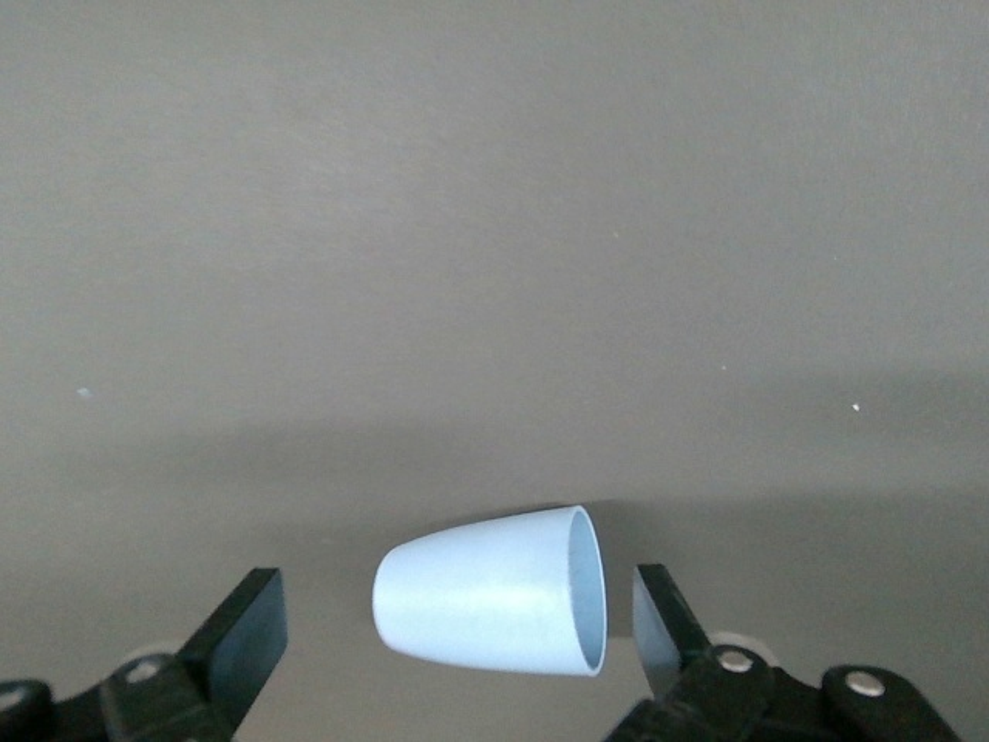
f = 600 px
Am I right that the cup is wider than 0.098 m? No.
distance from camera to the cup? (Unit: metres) Approximately 0.267 m.
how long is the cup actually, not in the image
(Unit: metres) Approximately 0.116 m.
